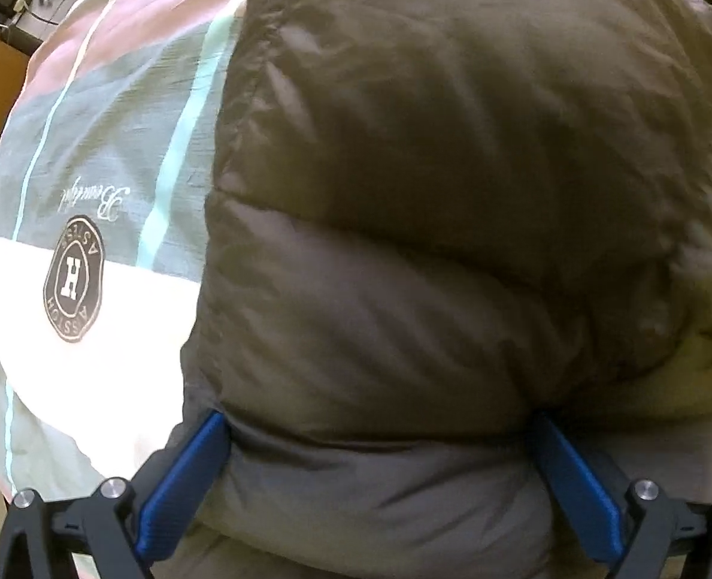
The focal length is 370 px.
Of the surface at x=339, y=434 and the surface at x=193, y=123, the camera is farther from the surface at x=193, y=123.
Along the camera's viewing axis, the surface at x=528, y=374 is 0.089 meters out.
The surface at x=139, y=293 is farther from the camera than the surface at x=411, y=453 by 0.078 meters.
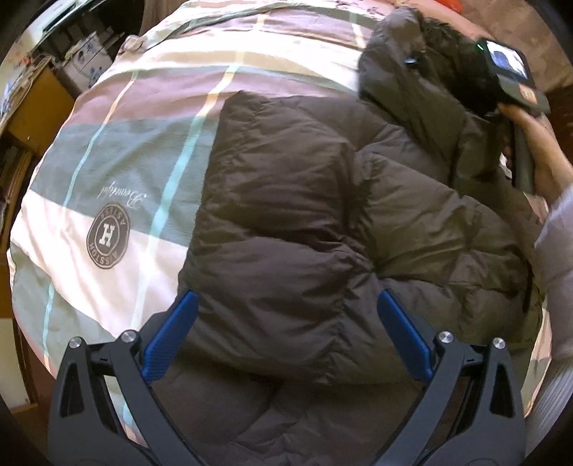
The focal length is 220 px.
Of the surface at x=295, y=254 and the surface at x=173, y=126, the camera is farther from the surface at x=173, y=126.
Along the camera's viewing axis, the surface at x=245, y=55 is 0.265 meters out.
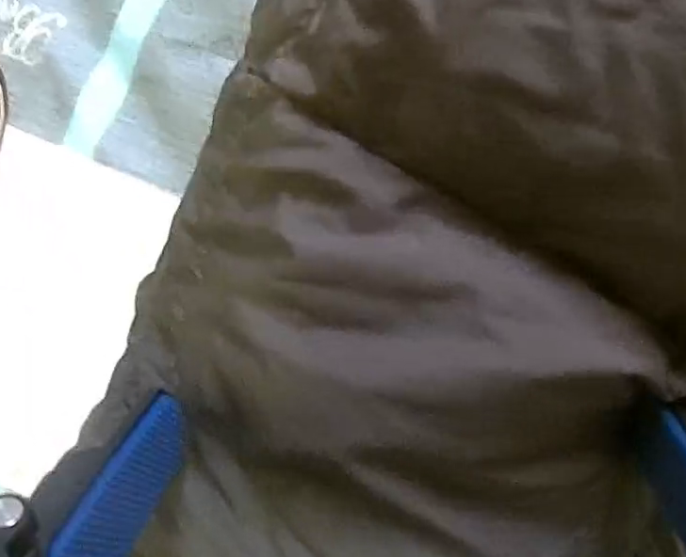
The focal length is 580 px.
Of the surface at x=194, y=251 and the surface at x=553, y=361, the camera is farther from the surface at x=194, y=251.
Along the camera's viewing axis, the surface at x=120, y=314 is 0.175 meters out.
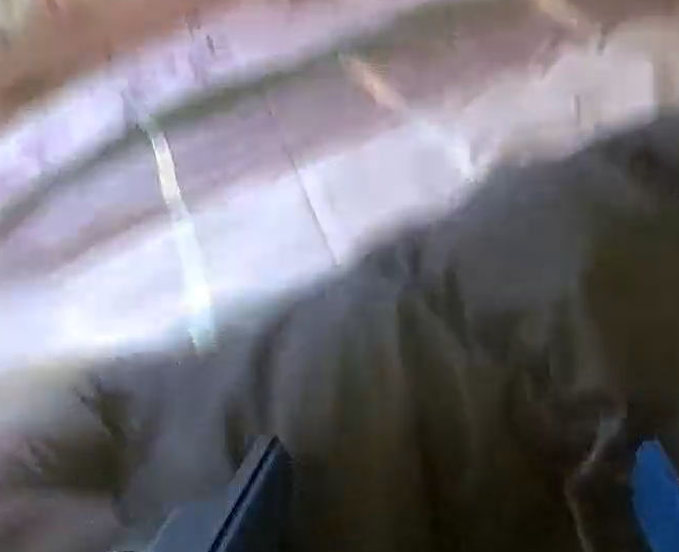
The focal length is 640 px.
Of the surface at x=110, y=137 and the surface at x=202, y=303, the camera is farther from the surface at x=110, y=137.
Along the camera's viewing axis, the surface at x=486, y=50 is 0.547 meters out.
